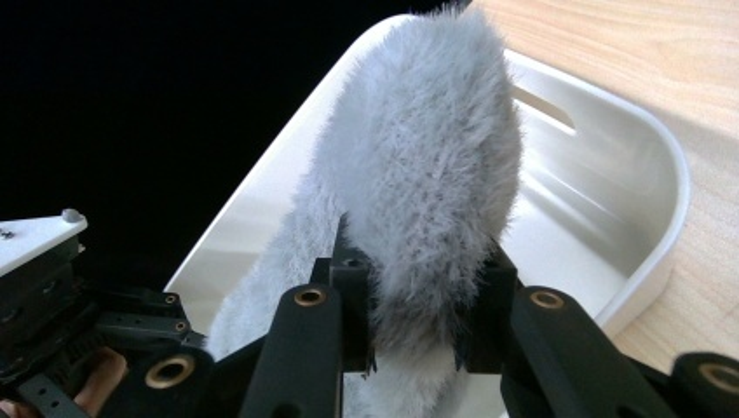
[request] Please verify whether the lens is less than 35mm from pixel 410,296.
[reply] No.
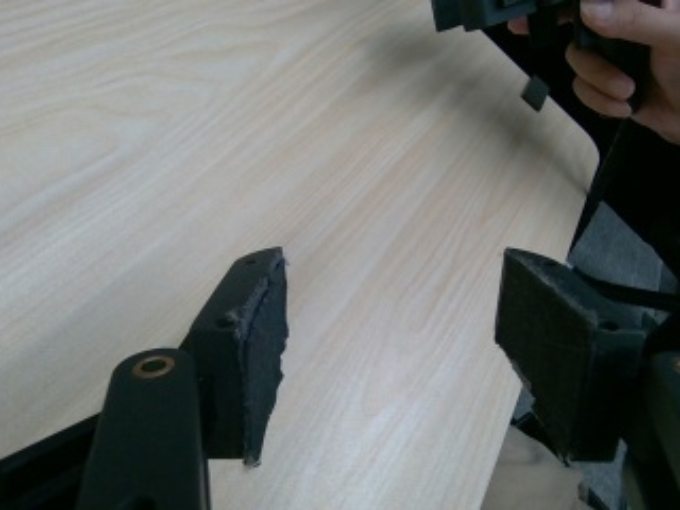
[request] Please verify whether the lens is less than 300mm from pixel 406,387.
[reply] Yes.
